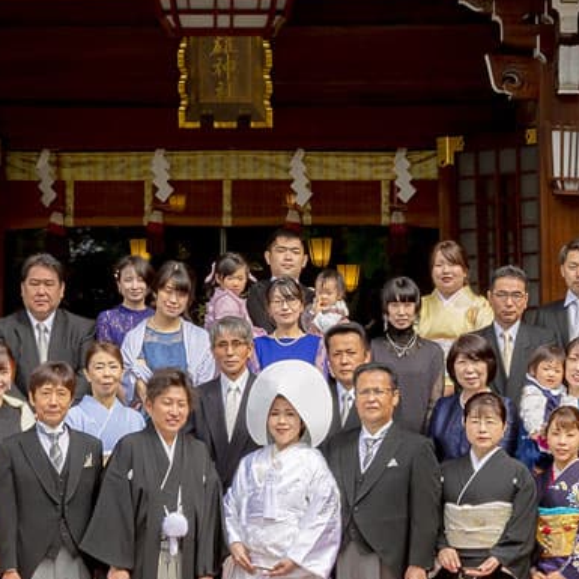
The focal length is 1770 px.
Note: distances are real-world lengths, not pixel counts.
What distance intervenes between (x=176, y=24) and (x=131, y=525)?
3.77 meters

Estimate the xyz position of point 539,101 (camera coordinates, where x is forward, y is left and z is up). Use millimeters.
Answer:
(9235, -1302, 980)

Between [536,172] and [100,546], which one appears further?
[536,172]

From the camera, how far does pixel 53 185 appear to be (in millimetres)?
11473

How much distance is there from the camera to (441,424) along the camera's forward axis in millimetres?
7721

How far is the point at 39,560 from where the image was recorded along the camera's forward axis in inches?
285

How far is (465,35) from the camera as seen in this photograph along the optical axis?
1107 centimetres

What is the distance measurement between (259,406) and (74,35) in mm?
4473

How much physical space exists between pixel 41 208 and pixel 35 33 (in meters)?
1.15

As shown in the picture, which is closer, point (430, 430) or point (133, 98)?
point (430, 430)

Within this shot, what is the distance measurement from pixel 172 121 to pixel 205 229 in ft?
3.26

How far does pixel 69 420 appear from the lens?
302 inches

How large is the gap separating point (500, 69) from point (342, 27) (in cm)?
200

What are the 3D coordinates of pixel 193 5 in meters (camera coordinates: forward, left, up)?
(9.85, 0.54, 1.59)

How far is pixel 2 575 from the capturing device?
719cm

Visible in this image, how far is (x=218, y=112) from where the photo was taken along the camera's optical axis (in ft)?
35.2

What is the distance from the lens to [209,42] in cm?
1053

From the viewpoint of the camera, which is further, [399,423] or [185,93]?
[185,93]

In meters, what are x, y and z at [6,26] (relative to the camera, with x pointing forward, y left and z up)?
(11.12, 1.79, 1.66)

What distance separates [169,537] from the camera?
722 centimetres

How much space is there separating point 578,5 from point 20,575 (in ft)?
13.1
